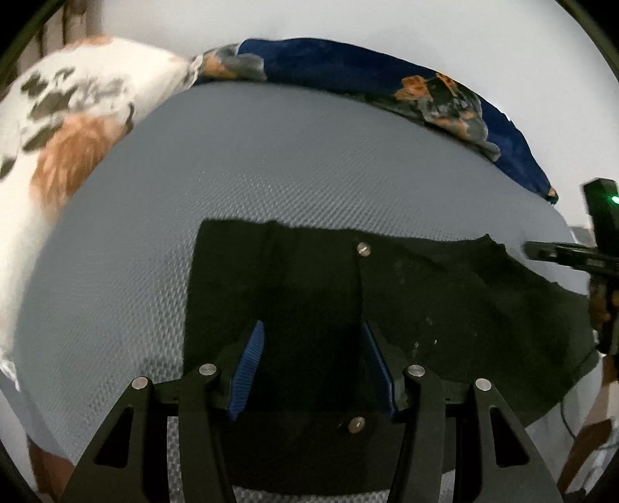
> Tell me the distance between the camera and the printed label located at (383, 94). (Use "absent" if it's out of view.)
absent
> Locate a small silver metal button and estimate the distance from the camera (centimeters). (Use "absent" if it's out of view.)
(363, 248), 17.4 cm
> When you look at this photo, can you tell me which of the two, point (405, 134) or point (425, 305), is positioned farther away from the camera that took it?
Point (405, 134)
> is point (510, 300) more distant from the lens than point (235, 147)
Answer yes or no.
No
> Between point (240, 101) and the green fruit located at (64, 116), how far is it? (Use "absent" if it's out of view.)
absent
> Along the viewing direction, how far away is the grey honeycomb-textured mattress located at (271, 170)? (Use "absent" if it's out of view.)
About 23.0 cm
